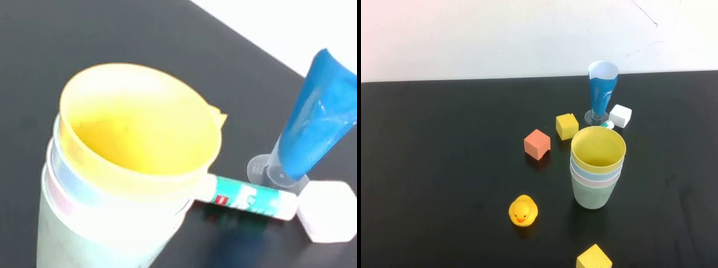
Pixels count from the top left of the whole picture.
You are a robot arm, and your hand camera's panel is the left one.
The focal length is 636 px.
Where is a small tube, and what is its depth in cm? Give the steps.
Location: (247, 196)
Edges: (244, 211), (250, 184)
Apparent size = sqrt((250 - 244)^2 + (211 - 184)^2) = 28 px
Real size ≈ 1.9 cm
Depth = focal length * real size / apparent size = 636 * 1.9 / 28 = 43.2 cm
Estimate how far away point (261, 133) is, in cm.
51.2
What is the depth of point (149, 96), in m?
0.33
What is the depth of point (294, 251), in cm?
42.9
